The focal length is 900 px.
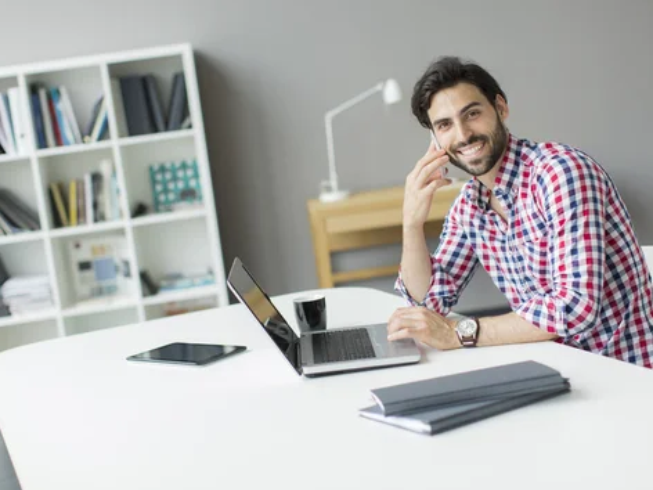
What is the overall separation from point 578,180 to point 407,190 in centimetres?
45

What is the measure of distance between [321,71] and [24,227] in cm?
163

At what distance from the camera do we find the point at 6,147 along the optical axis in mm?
4136

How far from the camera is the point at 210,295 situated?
442 cm

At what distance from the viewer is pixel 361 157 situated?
4.60 metres

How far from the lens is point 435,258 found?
2149mm

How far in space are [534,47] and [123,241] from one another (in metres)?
2.30

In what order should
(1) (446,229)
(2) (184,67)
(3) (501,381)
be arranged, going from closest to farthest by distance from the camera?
(3) (501,381), (1) (446,229), (2) (184,67)

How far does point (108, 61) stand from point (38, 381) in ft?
8.17

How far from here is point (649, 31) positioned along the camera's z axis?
4686 millimetres

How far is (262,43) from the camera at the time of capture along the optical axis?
14.7 feet

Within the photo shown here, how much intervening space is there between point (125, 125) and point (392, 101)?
1.27m

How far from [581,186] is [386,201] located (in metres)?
2.41

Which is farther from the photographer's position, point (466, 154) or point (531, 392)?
point (466, 154)

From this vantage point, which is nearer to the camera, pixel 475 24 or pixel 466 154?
pixel 466 154

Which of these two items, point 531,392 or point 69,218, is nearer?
point 531,392

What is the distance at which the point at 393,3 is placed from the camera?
454 centimetres

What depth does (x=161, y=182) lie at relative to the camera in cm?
439

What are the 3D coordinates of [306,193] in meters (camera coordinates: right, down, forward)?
(-0.10, -0.26, 4.60)

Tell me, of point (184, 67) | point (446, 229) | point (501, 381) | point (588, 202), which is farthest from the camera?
point (184, 67)

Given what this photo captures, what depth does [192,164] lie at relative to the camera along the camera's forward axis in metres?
4.36

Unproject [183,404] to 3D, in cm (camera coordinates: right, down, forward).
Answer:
(-25, 28, 156)

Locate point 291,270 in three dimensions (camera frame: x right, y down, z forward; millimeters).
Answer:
(-182, 132, 4652)
